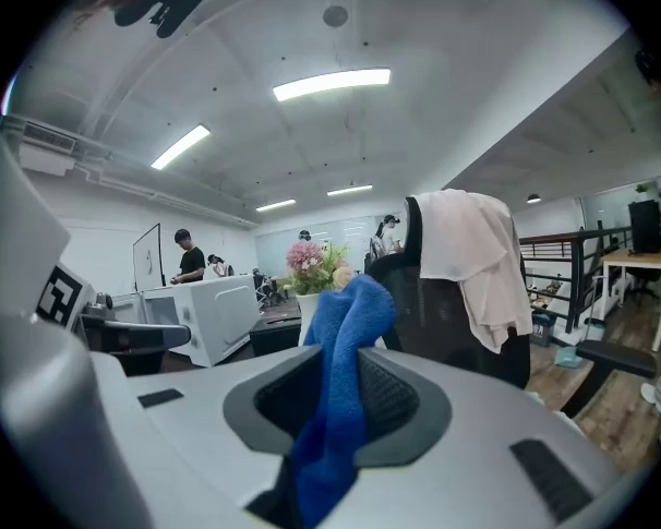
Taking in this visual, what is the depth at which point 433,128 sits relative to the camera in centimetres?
228.5

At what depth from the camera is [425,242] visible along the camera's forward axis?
0.306 m

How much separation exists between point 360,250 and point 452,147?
12.512 feet

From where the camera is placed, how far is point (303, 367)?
8.2 centimetres

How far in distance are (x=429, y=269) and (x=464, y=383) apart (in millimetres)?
287

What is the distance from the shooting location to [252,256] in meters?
5.863

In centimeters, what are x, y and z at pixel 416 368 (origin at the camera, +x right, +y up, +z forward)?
(4.2, -5.1, 6.7)

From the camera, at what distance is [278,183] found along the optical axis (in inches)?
196.39

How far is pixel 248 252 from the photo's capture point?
5.757 meters

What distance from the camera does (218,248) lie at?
4.446m

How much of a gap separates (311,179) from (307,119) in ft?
7.792

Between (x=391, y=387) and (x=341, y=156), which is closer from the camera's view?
(x=391, y=387)

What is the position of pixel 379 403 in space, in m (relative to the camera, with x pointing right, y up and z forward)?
(0.026, -0.077, 0.073)

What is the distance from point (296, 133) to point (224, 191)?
2797 millimetres

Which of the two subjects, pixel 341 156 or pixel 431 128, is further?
pixel 341 156

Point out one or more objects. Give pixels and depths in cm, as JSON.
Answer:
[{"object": "cloth", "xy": [349, 313], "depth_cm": 11.3}]

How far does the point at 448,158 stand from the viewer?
2.278m

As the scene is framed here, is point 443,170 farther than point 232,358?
Yes
